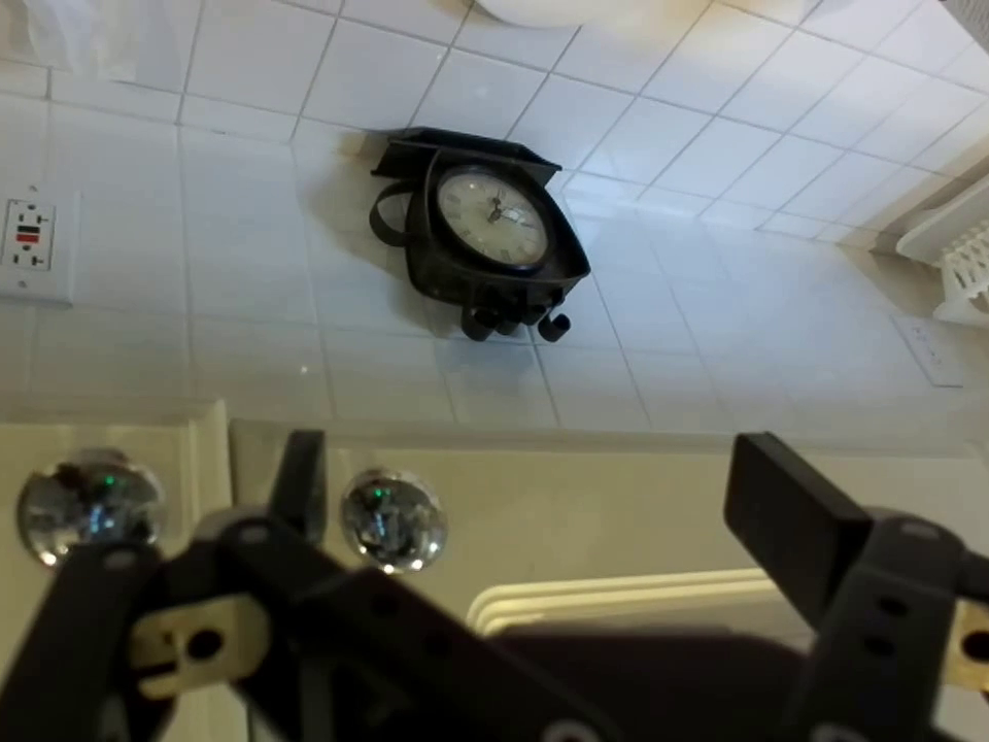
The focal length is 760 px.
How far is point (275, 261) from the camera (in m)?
0.654
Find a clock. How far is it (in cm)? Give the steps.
Location: (493, 250)
Edge pixels: (368, 218), (585, 258)
Apparent span = √((585 - 368)² + (258 - 218)²) = 221 px
Real span ≈ 22.1 cm
Depth = focal length × real span / apparent span = 760 × 22.1 / 221 = 76.0 cm
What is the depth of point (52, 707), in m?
0.082
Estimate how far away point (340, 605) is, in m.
0.091
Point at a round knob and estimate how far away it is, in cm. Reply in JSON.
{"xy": [91, 501], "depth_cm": 17.3}
